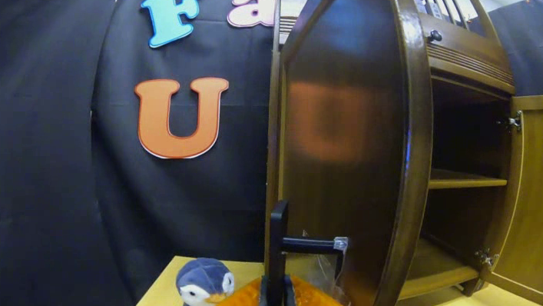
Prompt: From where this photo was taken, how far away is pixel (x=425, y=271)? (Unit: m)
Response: 0.458 m

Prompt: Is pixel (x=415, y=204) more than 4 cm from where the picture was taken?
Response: Yes

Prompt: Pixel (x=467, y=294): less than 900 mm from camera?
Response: Yes

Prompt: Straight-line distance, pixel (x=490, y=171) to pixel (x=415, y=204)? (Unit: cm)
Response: 57.1 cm

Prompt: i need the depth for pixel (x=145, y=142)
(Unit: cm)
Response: 73.0 cm

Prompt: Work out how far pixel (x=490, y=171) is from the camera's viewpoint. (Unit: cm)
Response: 42.2 cm

